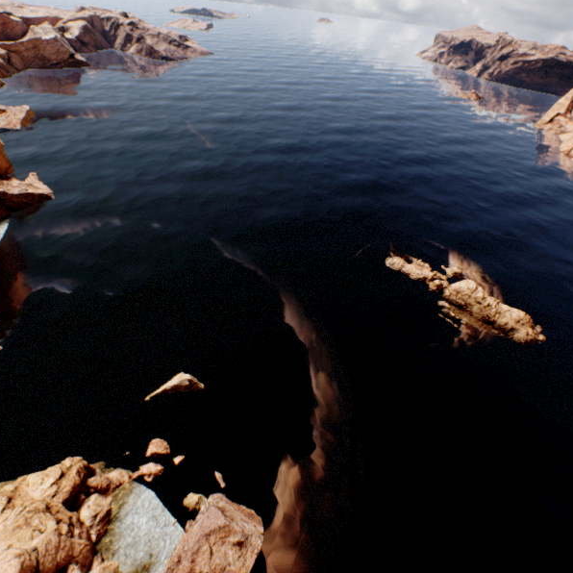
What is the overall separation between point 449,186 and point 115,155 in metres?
59.9

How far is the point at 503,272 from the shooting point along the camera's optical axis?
38697mm

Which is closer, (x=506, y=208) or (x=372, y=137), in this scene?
(x=506, y=208)

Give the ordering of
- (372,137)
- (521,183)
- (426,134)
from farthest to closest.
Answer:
(426,134) → (372,137) → (521,183)

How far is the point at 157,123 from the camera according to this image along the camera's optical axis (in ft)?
219

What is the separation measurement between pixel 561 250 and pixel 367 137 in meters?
45.4

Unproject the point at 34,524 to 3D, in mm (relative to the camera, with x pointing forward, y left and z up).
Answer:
(16229, 12850, -12107)

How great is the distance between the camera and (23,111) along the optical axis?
6166cm

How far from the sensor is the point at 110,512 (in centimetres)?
1905

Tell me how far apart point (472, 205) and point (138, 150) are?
2346 inches

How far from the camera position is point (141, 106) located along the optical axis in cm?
7395

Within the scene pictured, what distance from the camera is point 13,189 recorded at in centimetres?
4053

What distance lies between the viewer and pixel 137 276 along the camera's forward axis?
33766 mm

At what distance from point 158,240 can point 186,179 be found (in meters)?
16.5

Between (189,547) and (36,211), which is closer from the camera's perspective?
(189,547)

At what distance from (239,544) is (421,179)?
194 ft

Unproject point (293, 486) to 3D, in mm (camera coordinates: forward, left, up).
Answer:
(20972, -504, -13459)

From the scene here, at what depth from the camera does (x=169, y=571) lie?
55.6 ft

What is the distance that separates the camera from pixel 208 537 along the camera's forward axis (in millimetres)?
17480

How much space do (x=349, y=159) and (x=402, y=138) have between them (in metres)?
20.7

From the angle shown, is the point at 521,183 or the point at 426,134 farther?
the point at 426,134

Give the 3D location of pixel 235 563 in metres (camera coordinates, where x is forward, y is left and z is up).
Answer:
(17.04, 2.77, -15.00)

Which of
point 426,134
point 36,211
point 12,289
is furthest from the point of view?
point 426,134
